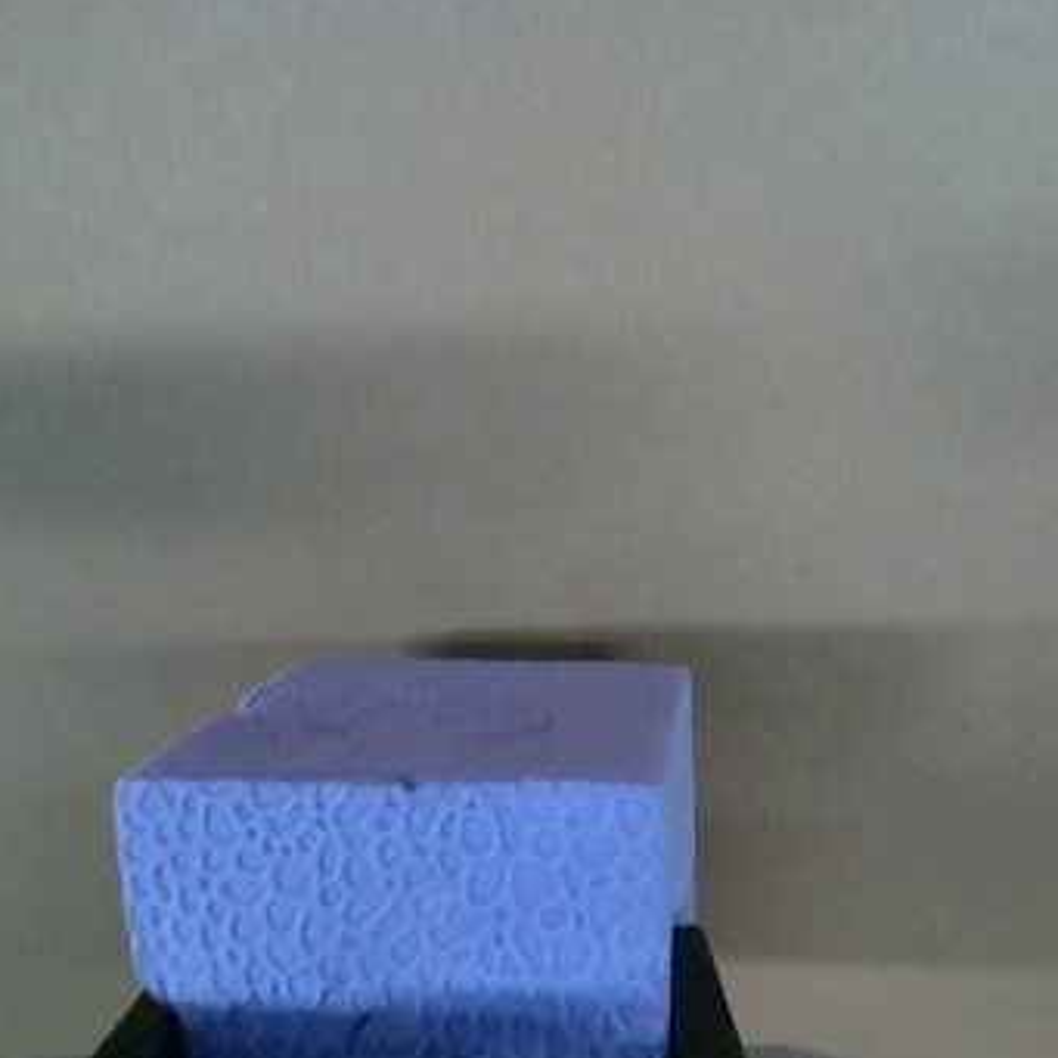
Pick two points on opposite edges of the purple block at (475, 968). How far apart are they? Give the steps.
True size ≈ 5.7 cm
Edge pixels: (138, 968), (668, 968)
Size in the image = 668 - 138 = 530 px
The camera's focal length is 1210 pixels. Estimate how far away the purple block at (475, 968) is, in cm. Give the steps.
Distance from the camera = focal length × true size / size in the image = 1210 × 5.7 / 530 = 13.0 cm
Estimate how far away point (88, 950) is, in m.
0.232
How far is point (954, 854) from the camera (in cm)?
19.7
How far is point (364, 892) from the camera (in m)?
0.123
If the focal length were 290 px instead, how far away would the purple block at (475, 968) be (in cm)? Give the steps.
Distance from the camera = focal length × true size / size in the image = 290 × 5.7 / 530 = 3.1 cm
